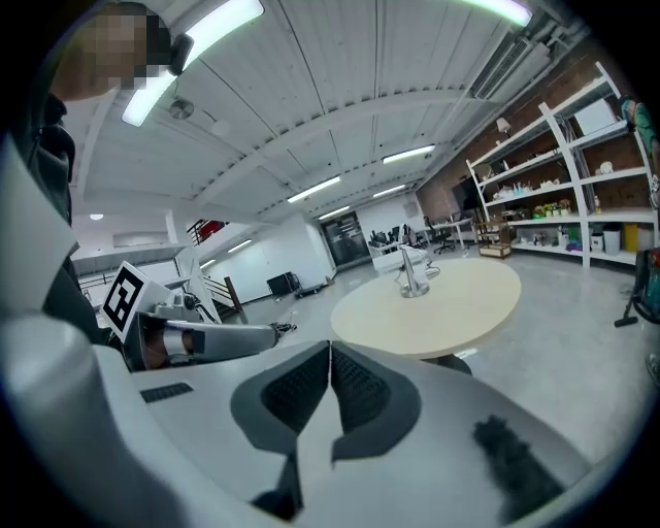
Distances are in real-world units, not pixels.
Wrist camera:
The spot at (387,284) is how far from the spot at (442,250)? 4.61m.
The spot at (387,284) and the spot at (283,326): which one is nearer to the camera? The spot at (387,284).
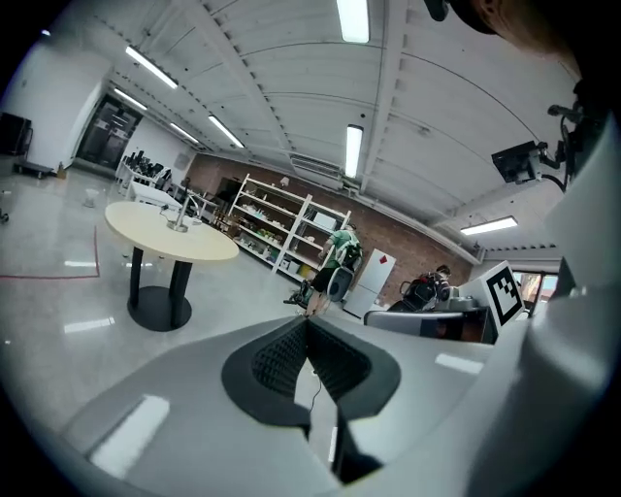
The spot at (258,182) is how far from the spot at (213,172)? 3.04m.
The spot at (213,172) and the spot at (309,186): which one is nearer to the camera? The spot at (309,186).
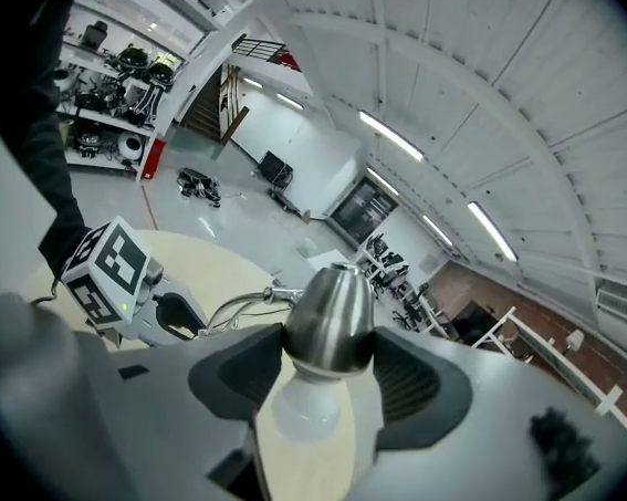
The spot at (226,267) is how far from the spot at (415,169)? 4.16m.
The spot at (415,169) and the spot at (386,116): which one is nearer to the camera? The spot at (386,116).
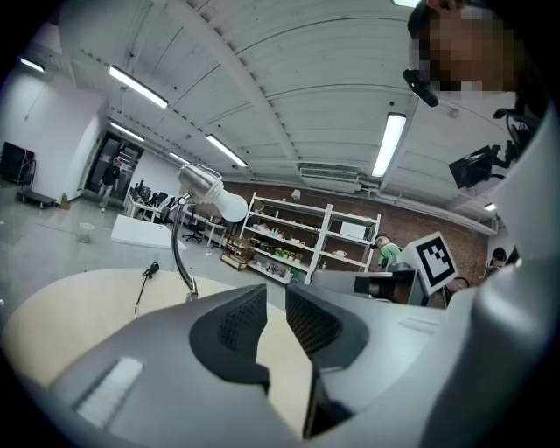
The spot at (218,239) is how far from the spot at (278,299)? 3.39m.
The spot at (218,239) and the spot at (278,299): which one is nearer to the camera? The spot at (278,299).
